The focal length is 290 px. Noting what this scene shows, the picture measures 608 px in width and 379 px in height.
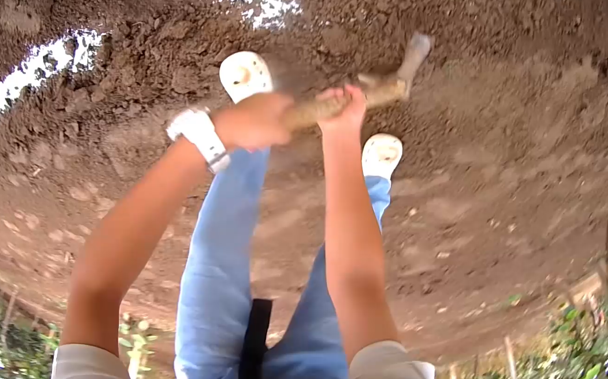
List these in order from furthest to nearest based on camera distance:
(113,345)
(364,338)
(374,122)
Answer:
1. (374,122)
2. (364,338)
3. (113,345)

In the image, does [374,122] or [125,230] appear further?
[374,122]

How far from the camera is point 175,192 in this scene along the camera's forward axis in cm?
23.1

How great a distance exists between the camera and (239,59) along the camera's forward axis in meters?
0.569

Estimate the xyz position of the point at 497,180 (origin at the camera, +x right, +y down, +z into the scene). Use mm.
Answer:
(790, -20, 970)

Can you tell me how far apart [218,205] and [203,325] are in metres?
0.188

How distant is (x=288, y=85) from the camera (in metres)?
0.688

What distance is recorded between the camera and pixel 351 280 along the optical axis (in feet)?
1.009

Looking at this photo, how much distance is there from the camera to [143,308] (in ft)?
6.908

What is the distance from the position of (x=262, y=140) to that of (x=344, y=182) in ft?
0.482

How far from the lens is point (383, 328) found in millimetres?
263

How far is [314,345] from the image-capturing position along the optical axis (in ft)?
1.264

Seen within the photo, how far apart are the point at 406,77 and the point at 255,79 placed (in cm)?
35.6

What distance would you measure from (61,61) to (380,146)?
3.391 feet

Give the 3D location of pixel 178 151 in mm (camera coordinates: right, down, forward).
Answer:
(-103, -30, 219)

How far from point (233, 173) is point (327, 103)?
7.45 inches

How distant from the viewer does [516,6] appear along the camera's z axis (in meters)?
0.480

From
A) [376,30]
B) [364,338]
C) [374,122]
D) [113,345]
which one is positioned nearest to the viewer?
[113,345]

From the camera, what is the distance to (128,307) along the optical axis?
2146 millimetres

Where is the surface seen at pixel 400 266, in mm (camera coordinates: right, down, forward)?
(491, 399, 1370)

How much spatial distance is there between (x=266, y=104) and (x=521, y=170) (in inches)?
45.69

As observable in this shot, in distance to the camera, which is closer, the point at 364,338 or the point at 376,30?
the point at 364,338

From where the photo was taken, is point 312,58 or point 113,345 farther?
point 312,58
